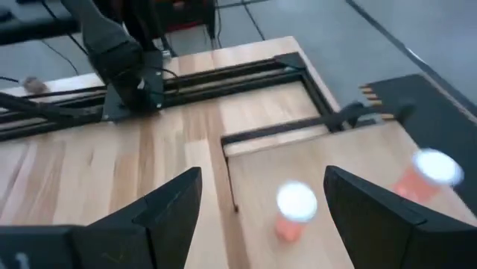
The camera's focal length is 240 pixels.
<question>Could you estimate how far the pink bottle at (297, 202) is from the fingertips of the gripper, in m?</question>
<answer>0.065 metres in a straight line.</answer>
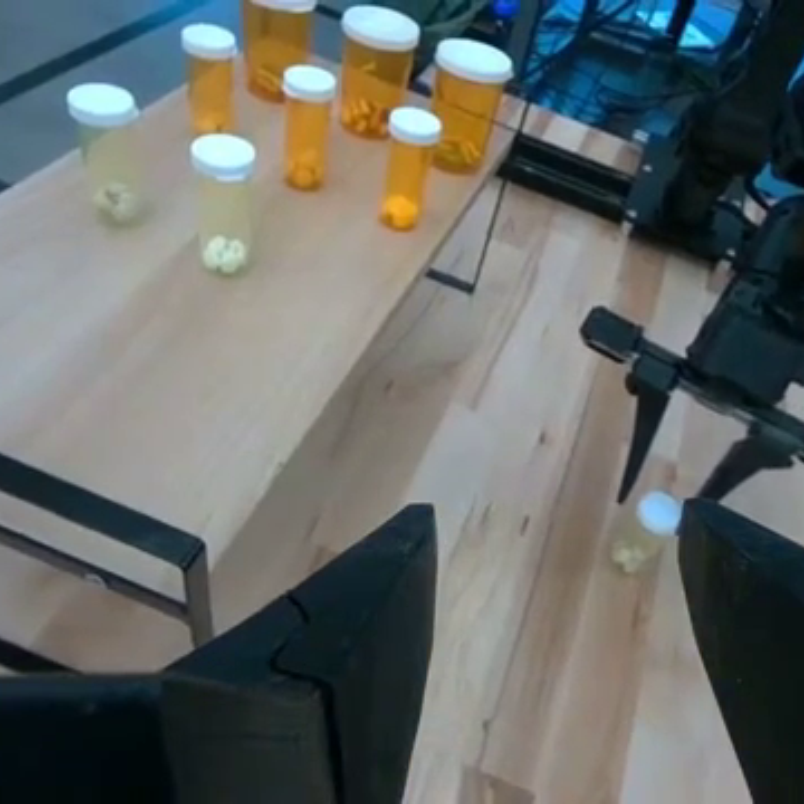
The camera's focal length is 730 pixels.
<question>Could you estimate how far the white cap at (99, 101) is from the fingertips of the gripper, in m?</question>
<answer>0.316 metres in a straight line.</answer>
